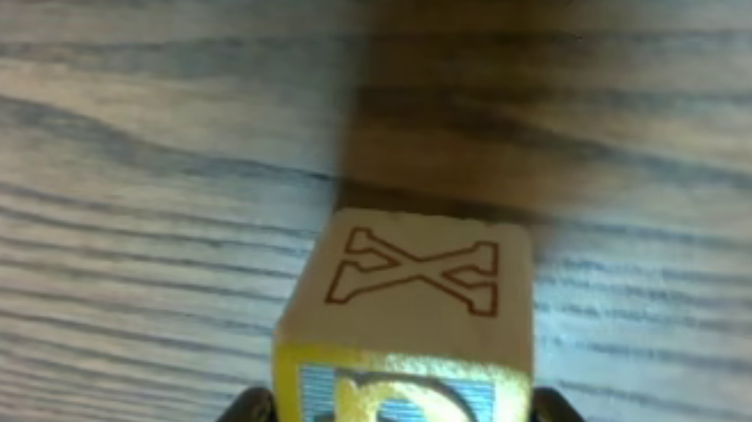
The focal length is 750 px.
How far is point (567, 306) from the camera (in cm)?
11.3
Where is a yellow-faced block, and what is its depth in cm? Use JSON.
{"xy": [402, 335], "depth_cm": 8.5}
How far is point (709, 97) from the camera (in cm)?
9.6
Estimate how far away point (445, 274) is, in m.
0.10
